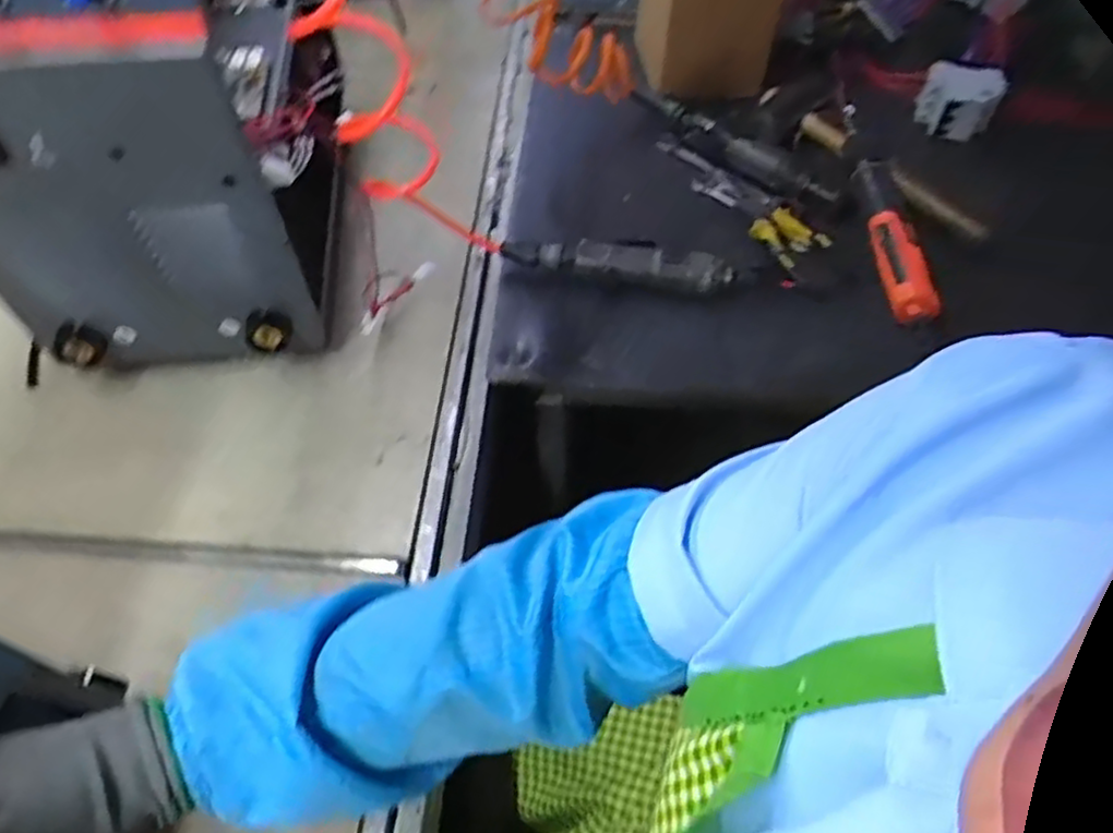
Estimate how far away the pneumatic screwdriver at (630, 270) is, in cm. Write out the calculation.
Edge pixels: (501, 244), (754, 280)
Real span parallel to the image plane ~ 25.1 cm
Apparent span = sqrt((754 - 501)**2 + (280 - 244)**2) = 256 px
Focal length ~ 750 px
Distance from the camera = focal length * real span / apparent span = 750 * 25.1 / 256 = 73.5 cm
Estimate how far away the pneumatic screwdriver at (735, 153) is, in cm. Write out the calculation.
Edge pixels: (630, 92), (834, 201)
Real span parallel to the image plane ~ 25.2 cm
Apparent span = sqrt((834 - 630)**2 + (201 - 92)**2) = 231 px
Distance from the camera = focal length * real span / apparent span = 750 * 25.2 / 231 = 81.8 cm
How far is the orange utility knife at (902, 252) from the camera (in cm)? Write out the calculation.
Edge pixels: (863, 160), (922, 322)
Real span parallel to the image plane ~ 16.4 cm
Apparent span = sqrt((922 - 863)**2 + (322 - 160)**2) = 172 px
Distance from the camera = focal length * real span / apparent span = 750 * 16.4 / 172 = 71.5 cm
